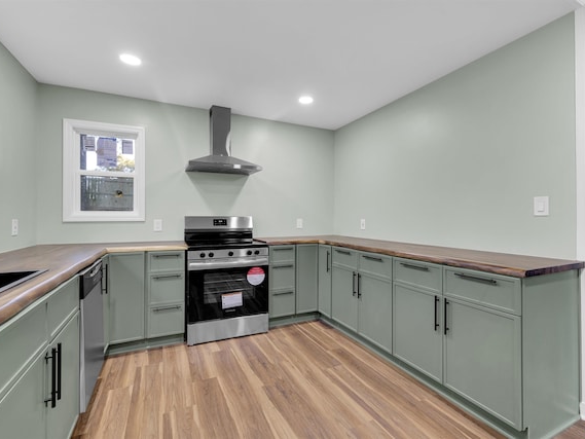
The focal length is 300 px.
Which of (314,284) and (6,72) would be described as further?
(314,284)

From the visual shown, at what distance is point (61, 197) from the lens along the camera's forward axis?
9.75 ft

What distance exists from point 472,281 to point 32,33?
131 inches

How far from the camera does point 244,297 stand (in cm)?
310

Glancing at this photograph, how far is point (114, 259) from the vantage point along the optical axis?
8.74 feet

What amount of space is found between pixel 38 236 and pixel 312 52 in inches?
116

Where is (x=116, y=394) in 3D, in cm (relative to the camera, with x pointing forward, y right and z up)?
(208, -118, -118)

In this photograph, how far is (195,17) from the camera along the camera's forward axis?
1968 millimetres

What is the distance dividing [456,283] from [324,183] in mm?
2612

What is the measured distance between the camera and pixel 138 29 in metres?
2.09

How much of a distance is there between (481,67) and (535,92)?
503 mm

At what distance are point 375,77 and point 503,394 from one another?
2534 millimetres

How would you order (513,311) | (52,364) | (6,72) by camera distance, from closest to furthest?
(52,364) → (513,311) → (6,72)

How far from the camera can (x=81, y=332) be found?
1.80 m

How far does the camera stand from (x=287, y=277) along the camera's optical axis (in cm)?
334

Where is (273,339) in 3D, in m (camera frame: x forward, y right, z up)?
(2.99, -0.18, -1.18)

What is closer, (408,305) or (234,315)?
(408,305)

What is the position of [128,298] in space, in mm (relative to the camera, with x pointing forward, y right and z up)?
(2704, -1440, -694)

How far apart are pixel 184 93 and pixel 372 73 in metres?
1.85

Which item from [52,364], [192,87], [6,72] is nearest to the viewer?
[52,364]

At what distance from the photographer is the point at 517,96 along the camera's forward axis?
2.14m

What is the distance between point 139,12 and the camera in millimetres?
1923

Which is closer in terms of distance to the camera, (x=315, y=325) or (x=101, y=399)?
(x=101, y=399)
